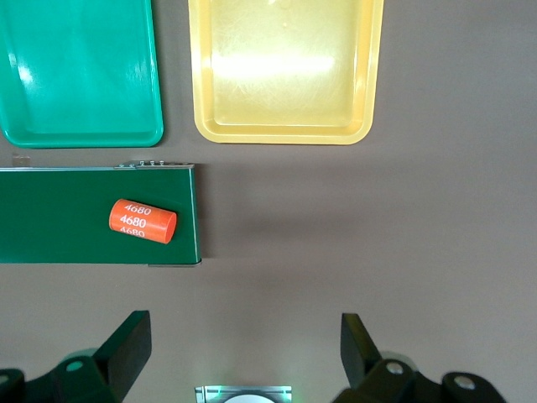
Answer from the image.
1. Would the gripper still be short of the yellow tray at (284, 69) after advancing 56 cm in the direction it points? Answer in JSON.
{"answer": false}
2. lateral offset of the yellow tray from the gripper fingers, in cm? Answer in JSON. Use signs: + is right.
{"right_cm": 3.4}
